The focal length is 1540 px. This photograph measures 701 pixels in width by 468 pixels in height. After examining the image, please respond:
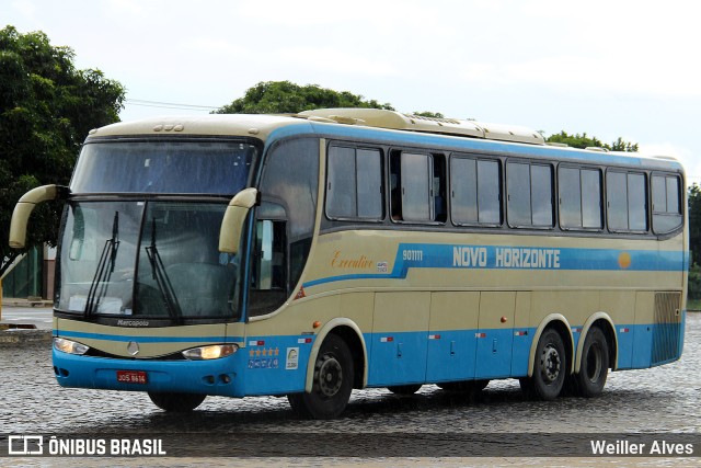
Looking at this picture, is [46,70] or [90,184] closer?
[90,184]

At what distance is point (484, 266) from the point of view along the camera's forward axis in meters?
19.5

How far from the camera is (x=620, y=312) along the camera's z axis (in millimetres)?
22391

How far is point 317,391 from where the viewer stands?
16.7 meters

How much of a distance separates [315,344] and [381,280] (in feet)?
5.09

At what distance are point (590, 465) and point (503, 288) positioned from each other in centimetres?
711

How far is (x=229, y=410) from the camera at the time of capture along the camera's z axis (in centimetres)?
1812

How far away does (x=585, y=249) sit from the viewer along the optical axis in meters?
21.6

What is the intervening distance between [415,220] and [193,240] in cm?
366

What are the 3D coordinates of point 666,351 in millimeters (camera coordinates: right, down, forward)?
(4844, 1797, 23609)

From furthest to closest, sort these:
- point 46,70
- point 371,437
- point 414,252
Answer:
point 46,70 → point 414,252 → point 371,437

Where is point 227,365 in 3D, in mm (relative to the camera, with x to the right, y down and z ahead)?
(-1223, 1305, 15289)

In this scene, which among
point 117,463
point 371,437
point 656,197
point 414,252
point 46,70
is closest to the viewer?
point 117,463

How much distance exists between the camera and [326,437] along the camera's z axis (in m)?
14.9

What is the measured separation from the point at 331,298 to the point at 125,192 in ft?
8.43

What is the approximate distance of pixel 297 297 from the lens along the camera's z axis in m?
16.3

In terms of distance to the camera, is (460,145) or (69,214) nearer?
(69,214)

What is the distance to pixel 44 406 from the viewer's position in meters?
18.1

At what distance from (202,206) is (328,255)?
178 cm

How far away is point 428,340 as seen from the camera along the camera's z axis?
60.8 feet

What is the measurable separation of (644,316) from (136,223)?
990cm

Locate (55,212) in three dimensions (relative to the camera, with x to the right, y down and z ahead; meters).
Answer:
(-6.91, -0.51, 36.06)
